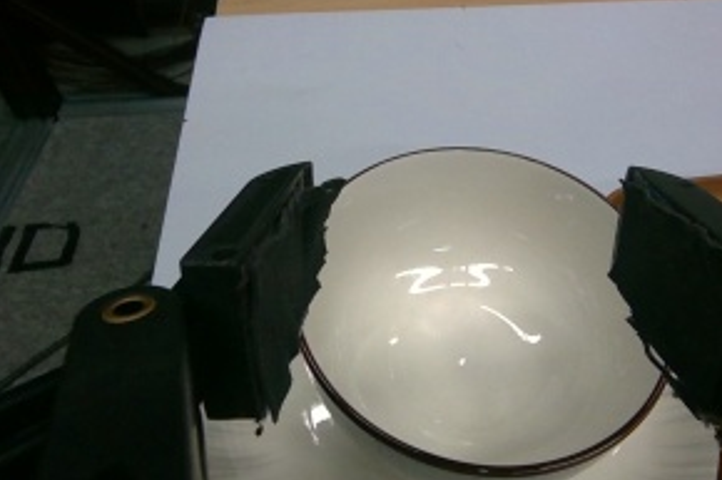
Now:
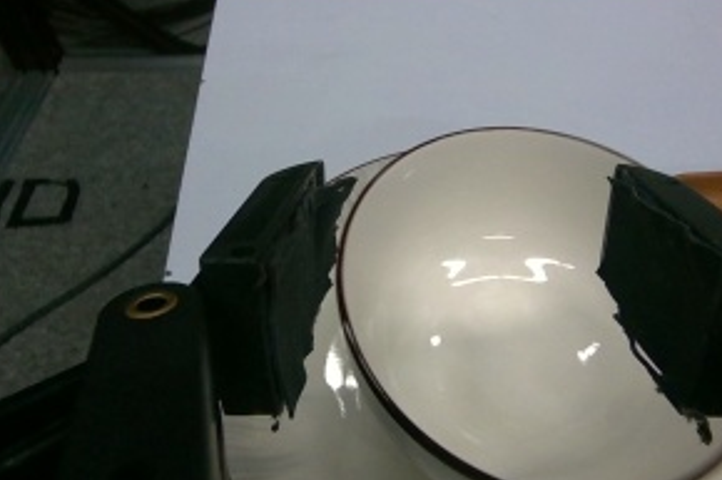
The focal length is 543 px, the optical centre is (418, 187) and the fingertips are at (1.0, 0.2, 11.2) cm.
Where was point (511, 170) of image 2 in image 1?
[465, 188]
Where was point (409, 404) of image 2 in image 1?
[373, 410]
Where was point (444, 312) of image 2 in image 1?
[408, 320]
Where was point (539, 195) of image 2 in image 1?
[493, 210]
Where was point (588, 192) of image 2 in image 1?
[539, 208]
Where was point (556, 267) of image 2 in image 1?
[511, 274]
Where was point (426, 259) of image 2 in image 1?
[390, 269]
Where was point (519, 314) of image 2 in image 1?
[478, 321]
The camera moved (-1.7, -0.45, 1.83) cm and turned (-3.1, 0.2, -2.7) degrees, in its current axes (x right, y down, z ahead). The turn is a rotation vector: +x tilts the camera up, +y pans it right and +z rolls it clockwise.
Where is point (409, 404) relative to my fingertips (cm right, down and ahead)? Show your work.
Match in image 1: (373, 410)
Lens distortion: small
Corrected for the turn = (373, 410) rotated by (3.1, -0.2, 2.7) degrees = (362, 374)
Parallax in x = 362 - 409 = -47 px
Pixels from centre = 362 - 418 = -56 px
Depth = (focal length * move right - pixels from centre * move ahead) / parallax = (543 * (-1.7) - (-56) * 1.83) / (-47) = (-923.1 - (-102.48)) / (-47) = -820.62 / (-47) = 17.5 cm
Right of the camera = (x - centre x) * depth / focal length = (409 - 418) * 17.5 / 543 = -0.3 cm
Down from the camera = (y - centre y) * depth / focal length = (404 - 187) * 17.5 / 543 = 7.0 cm
Offset = (right, down, depth) - fingertips = (-0.3, 7.0, 17.5) - (1.0, 0.2, 11.2) = (-1.3, 6.8, 6.3) cm
If I closed now, would that point be between the fingertips? no
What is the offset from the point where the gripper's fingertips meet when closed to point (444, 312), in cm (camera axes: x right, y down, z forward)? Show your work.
Match in image 1: (408, 320)
Lens distortion: small
Corrected for the turn = (408, 320) rotated by (3.1, -0.2, 2.7) degrees = (401, 289)
Parallax in x = 401 - 444 = -43 px
Pixels from centre = 401 - 418 = -17 px
Depth = (focal length * move right - pixels from centre * move ahead) / parallax = (543 * (-1.7) - (-17) * 1.83) / (-43) = (-923.1 - (-31.11)) / (-43) = -891.99 / (-43) = 20.7 cm
Right of the camera = (x - centre x) * depth / focal length = (444 - 418) * 20.7 / 543 = 1.0 cm
Down from the camera = (y - centre y) * depth / focal length = (312 - 187) * 20.7 / 543 = 4.8 cm
Offset = (right, down, depth) - fingertips = (1.0, 4.8, 20.7) - (1.0, 0.2, 11.2) = (0.0, 4.6, 9.5) cm
If I closed now, would that point be between the fingertips? no
